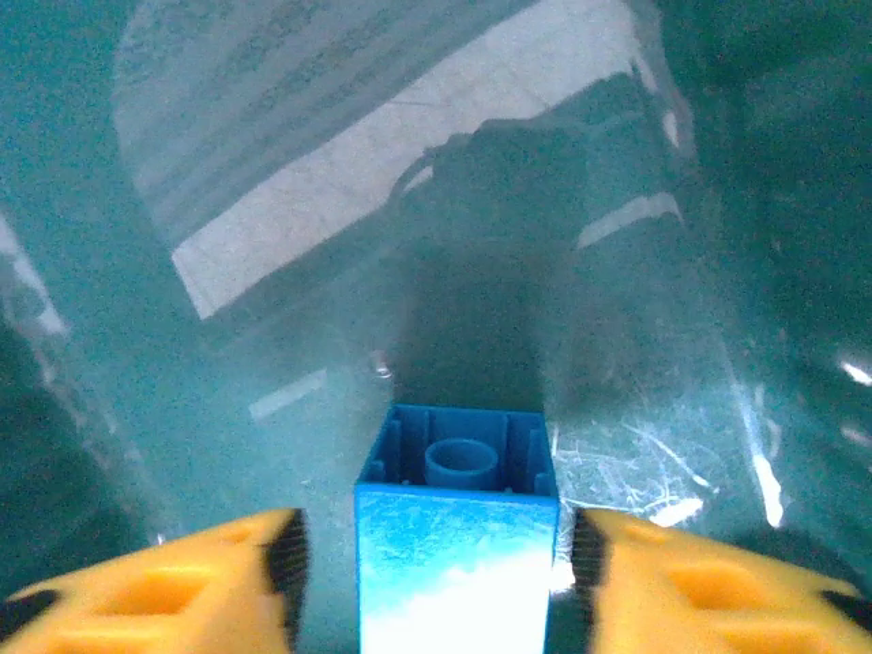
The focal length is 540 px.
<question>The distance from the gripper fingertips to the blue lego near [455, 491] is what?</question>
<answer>0.7 in</answer>
